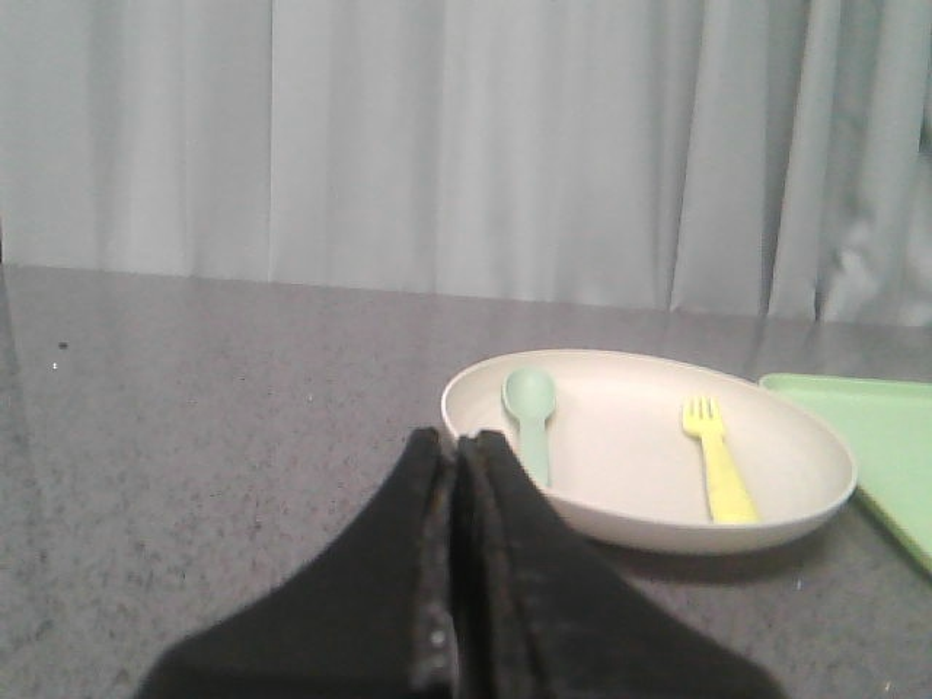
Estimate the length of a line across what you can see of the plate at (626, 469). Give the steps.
True size ≈ 20.8 cm
Opposite edges: (443, 413), (851, 491)
Size in the image = √((851 - 443)² + (491 - 413)²) = 415 px
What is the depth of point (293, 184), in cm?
76.2
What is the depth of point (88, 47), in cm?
73.0
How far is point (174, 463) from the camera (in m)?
0.385
